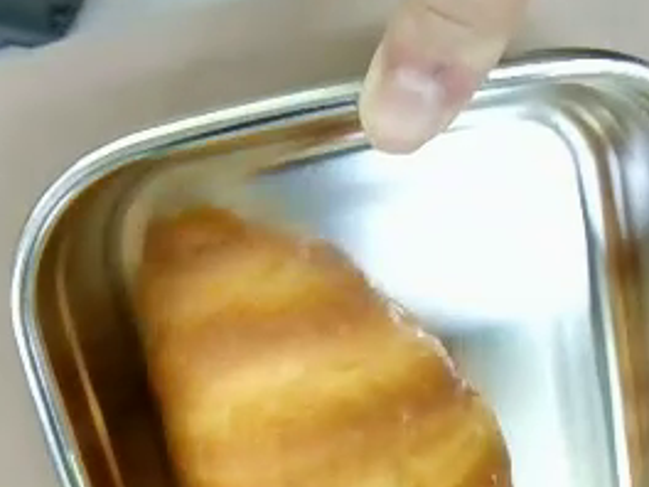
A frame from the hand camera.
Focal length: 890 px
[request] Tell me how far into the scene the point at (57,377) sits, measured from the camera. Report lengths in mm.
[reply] 151
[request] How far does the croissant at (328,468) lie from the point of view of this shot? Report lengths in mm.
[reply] 162
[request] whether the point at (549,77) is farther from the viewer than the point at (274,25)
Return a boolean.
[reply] false
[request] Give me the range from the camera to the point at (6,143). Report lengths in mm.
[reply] 191
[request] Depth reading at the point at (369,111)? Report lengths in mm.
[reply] 135
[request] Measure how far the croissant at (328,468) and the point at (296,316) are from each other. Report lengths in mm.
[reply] 29
